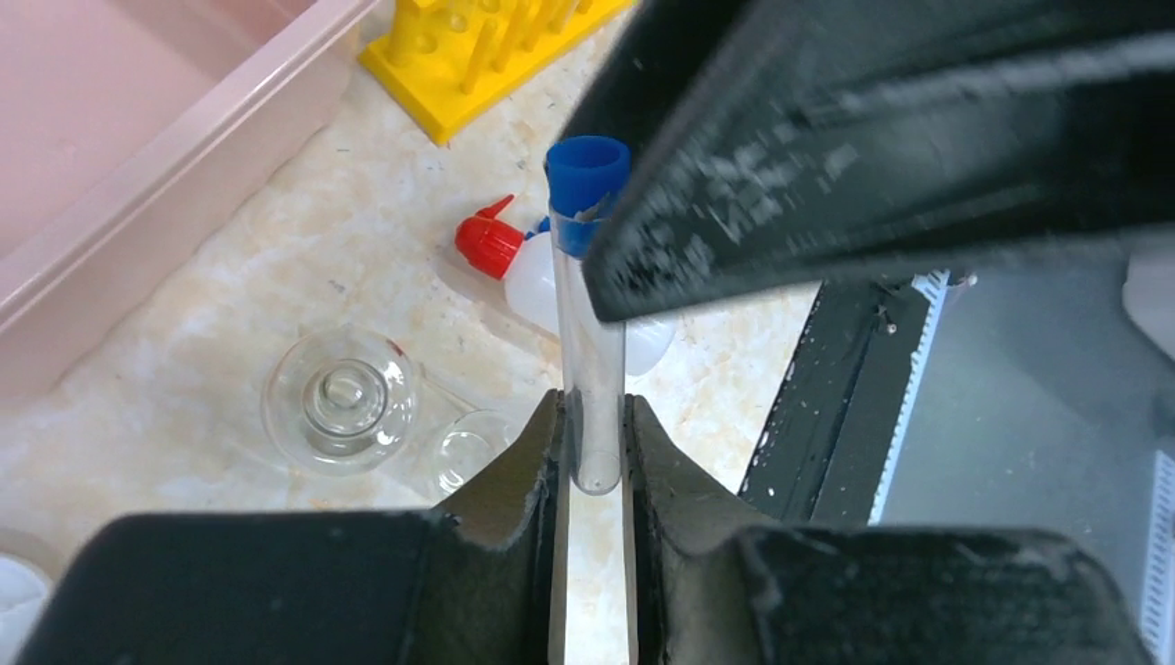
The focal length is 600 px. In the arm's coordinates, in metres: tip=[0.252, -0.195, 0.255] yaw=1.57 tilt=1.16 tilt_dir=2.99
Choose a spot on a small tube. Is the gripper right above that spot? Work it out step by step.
Small tube: at (589, 160)
Where the gripper would land: (472, 461)
Offset right in the picture ~ -0.023 m (measured parallel to the ground, though from here the point appears right of the landing spot)
Offset up in the picture ~ 0.030 m
Picture right, in the arm's axes = (cos(yaw), sin(yaw)) = (cos(1.57), sin(1.57)) = (0.001, 1.000)
Picture up, in the arm's axes = (-sin(yaw), cos(yaw)) = (-1.000, 0.001)
Move = offset right * picture right + offset up * picture up = -0.023 * (0.001, 1.000) + 0.030 * (-1.000, 0.001) = (-0.030, -0.023) m
Goal = tip + move = (0.252, -0.195) + (-0.030, -0.023) = (0.222, -0.218) m
Distance to move = sqrt((-0.030)**2 + (-0.023)**2) = 0.038 m
Lined up (within 0.02 m)? 0.038 >= 0.02, so no
